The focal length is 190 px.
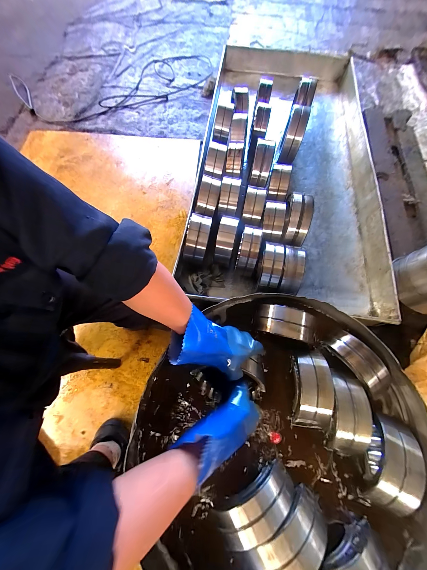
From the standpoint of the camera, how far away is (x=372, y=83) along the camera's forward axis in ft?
3.397

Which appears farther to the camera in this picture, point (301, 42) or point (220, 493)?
point (301, 42)

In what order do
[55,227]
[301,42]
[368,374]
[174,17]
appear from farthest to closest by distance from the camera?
[174,17] → [301,42] → [368,374] → [55,227]

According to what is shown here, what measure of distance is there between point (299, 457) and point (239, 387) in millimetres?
187

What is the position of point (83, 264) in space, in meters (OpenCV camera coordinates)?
(-0.156, -0.025, 0.229)

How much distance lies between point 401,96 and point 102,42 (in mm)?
2076

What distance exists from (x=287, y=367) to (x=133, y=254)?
40.2 centimetres

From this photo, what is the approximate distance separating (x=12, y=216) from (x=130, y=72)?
185.1 cm

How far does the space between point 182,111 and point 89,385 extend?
150.3cm

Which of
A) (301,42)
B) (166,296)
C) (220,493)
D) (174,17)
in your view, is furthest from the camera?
(174,17)

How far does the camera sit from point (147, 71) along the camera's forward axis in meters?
1.448

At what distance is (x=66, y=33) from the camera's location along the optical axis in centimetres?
147.1

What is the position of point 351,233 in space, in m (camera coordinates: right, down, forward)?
(0.525, -0.198, 0.729)

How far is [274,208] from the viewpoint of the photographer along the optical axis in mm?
625

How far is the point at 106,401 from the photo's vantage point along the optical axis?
2.152 feet

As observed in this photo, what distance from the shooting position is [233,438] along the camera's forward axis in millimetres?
312

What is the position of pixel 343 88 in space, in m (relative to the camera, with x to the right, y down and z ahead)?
(0.583, -0.877, 0.855)

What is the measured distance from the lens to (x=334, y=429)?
388 millimetres

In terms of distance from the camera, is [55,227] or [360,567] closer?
[55,227]

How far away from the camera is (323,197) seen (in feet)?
2.568

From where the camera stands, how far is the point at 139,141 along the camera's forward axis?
110.8 cm

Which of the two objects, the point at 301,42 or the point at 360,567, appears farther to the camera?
the point at 301,42

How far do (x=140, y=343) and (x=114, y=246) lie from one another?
1.922ft
